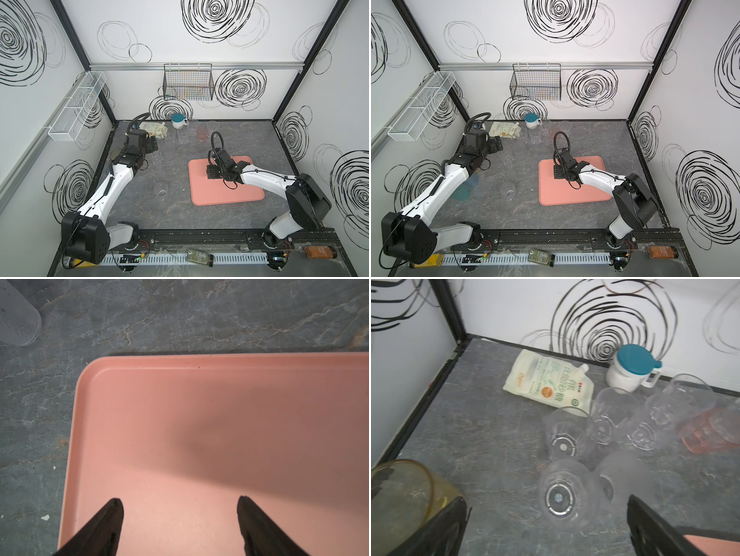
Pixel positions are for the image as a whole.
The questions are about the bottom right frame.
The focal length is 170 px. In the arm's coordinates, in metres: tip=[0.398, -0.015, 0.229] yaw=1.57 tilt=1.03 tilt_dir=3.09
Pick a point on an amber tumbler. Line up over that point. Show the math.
Amber tumbler: at (384, 505)
Spot straight below the gripper: (534, 516)
Gap right in the picture ≈ -0.152 m
Gap up in the picture ≈ 0.007 m
Picture right, in the arm's axes = (cos(yaw), sin(yaw)) = (cos(1.57), sin(1.57)) = (0.001, 1.000)
Picture up, in the arm's axes = (-sin(yaw), cos(yaw)) = (-1.000, 0.001)
Move = gap right * picture right + gap up * picture up = -0.152 * (0.001, 1.000) + 0.007 * (-1.000, 0.001) = (-0.007, -0.152) m
Target = tip + move = (0.398, -0.015) + (-0.007, -0.152) = (0.391, -0.167) m
Length of the move = sqrt((-0.007)^2 + (-0.152)^2) = 0.152 m
Lined up to begin with (within 0.02 m)? 0.152 >= 0.02, so no
